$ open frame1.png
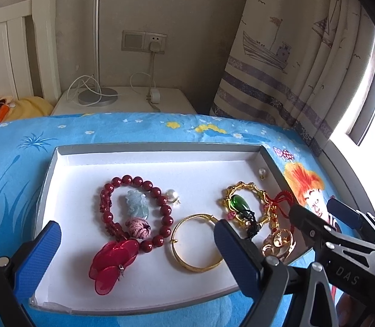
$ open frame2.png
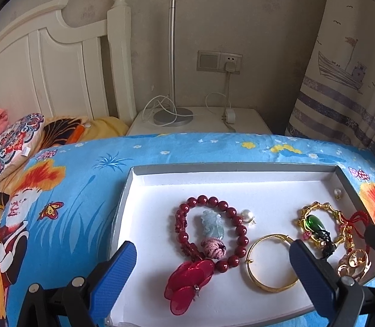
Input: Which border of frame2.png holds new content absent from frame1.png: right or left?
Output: Left.
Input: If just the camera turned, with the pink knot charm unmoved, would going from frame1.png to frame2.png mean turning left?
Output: Yes.
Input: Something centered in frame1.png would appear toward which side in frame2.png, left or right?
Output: Right.
